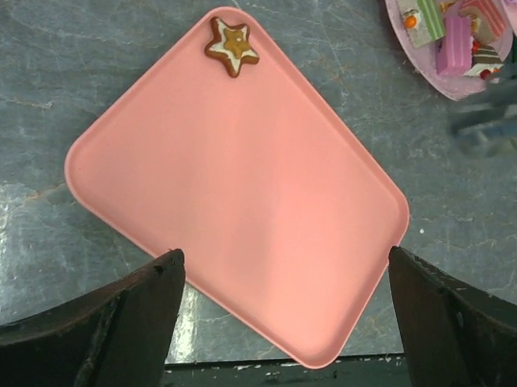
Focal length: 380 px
Input: Quick sanity check: is the pink rectangular tray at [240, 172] closer than 0.1 m to the end effector tips?
Output: no
Input: Quick sanity check: is the star cookie closer than 0.2 m to the end effector tips?
Output: no
